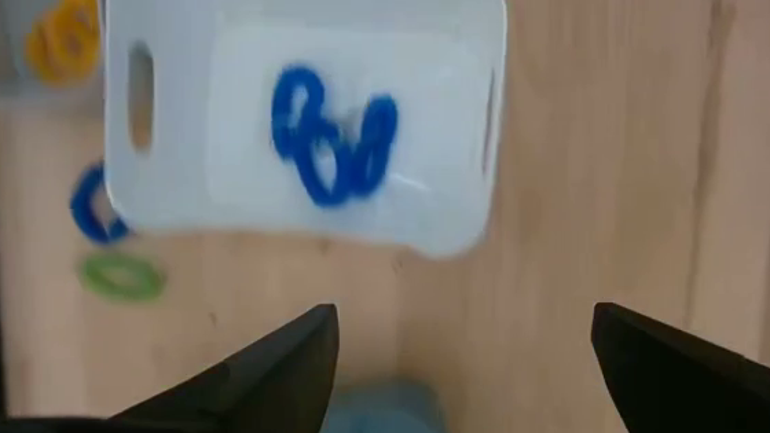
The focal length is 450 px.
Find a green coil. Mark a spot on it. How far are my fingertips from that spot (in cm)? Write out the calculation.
Where the fingertips would meet: pixel (461, 319), depth ≈ 11.0 cm
Green coil: pixel (123, 275), depth ≈ 30.7 cm
Forward = object depth − fingertip depth = 30.7 − 11.0 = 19.7 cm
Right of the fingertips ≈ -21.7 cm
Down from the fingertips ≈ 0.5 cm
Straight-line distance = √(forward² + right² + down²) = √(19.7² + (-21.7)² + 0.5²) = 29.3 cm
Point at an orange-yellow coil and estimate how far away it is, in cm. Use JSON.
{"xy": [61, 39], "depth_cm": 29.2}
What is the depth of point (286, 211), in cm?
29.3
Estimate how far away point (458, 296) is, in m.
0.288
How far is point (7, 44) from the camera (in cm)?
29.2
